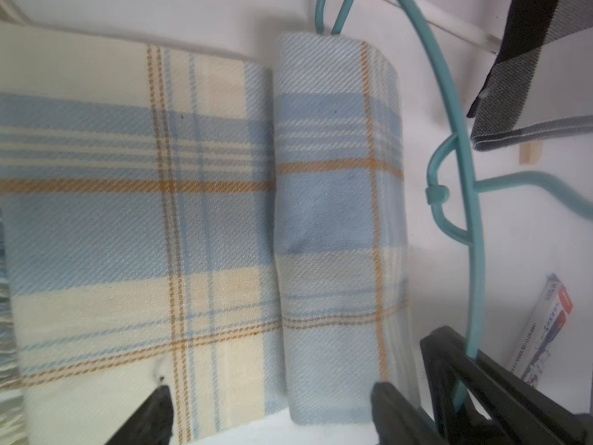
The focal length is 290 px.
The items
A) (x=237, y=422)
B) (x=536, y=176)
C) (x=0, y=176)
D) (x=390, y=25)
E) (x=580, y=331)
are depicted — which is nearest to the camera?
(x=0, y=176)

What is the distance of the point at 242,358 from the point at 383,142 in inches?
7.46

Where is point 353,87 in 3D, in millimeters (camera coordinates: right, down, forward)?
(40, -91, 217)

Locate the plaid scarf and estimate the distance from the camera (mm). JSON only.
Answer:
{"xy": [137, 229], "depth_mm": 179}

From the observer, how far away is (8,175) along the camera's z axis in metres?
0.149

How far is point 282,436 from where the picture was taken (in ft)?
0.792

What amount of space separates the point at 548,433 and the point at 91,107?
0.996 ft

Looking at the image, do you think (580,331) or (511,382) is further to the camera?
(580,331)

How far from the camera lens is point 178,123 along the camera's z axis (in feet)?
0.626

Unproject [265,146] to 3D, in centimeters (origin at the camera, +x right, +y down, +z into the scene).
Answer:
(-2.5, -5.5, 22.4)

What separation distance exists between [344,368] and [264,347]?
0.062 metres

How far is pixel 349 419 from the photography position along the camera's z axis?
202 millimetres

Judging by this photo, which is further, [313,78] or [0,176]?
[313,78]

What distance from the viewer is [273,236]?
0.228 metres

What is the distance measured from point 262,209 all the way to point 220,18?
14.0 centimetres

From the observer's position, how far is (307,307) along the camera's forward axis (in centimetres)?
20.6

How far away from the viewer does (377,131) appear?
0.741 ft

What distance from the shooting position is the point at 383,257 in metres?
0.220
